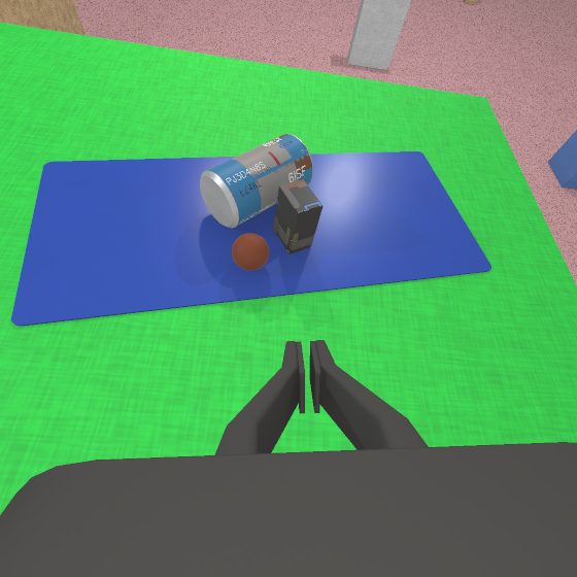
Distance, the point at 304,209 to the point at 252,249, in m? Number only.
0.064

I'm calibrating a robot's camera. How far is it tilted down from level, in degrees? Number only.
57

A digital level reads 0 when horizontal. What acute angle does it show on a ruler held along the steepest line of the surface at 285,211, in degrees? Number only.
90

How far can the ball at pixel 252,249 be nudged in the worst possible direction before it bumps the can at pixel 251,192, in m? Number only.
0.018

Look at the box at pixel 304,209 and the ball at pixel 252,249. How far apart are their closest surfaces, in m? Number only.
0.026

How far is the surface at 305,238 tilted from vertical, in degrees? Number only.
0

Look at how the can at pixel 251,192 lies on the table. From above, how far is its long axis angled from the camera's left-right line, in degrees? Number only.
43

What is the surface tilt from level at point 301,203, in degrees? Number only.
0

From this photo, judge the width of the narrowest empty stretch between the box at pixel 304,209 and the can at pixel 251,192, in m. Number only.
0.013

